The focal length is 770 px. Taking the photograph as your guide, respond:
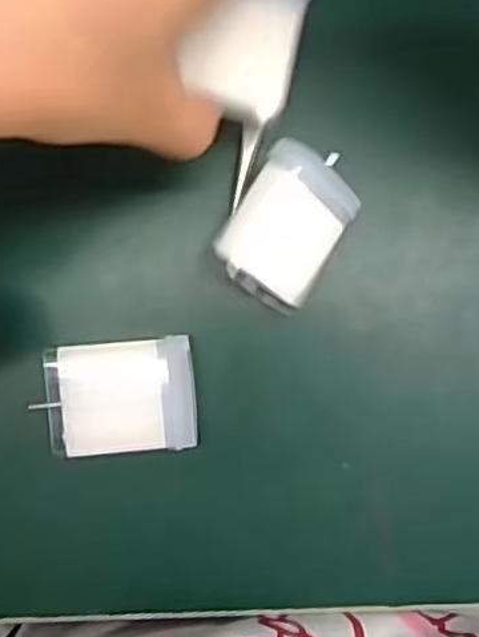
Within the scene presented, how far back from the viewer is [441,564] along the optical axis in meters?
0.295

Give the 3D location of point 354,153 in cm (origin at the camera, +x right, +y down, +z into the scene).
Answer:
(4.5, -6.4, 30.2)

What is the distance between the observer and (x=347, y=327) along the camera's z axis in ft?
0.980

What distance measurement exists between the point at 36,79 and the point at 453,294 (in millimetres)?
184

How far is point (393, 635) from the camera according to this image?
0.289 meters

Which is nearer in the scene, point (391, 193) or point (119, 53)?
point (119, 53)

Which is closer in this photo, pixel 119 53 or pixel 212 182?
pixel 119 53

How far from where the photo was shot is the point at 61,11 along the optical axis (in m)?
0.169

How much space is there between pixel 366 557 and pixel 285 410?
0.065 metres

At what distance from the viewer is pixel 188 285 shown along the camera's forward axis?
0.298m

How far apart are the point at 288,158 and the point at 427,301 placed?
83 millimetres

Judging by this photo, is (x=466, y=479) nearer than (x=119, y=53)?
No

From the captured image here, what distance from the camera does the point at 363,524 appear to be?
295 mm

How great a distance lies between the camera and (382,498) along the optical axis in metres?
0.296

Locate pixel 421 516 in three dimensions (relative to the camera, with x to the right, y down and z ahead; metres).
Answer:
(0.072, 0.078, 0.296)

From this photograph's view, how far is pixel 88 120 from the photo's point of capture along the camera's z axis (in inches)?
7.63

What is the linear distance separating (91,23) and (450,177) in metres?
0.172

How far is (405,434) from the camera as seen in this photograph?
0.298 meters

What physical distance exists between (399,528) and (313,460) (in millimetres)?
43

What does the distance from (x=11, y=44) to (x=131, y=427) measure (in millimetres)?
147

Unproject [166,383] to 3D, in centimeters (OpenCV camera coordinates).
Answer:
(-2.5, 2.4, 27.7)
